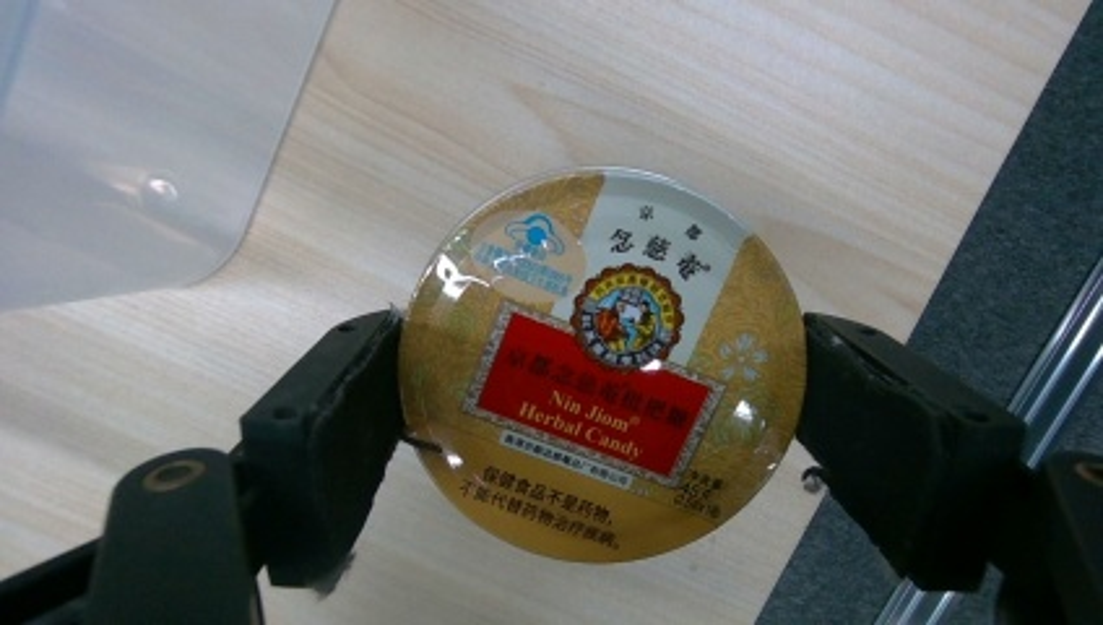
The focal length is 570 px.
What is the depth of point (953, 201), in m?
0.17
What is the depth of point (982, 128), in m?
0.17
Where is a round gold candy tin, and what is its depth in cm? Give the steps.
Pixel: (602, 347)
Endpoints: (401, 365), (802, 365)
Size in the image = 802 - 401 = 401 px
Physical size ≈ 6.3 cm
Distance = focal length × physical size / size in the image = 570 × 6.3 / 401 = 9.0 cm
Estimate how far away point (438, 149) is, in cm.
17.2
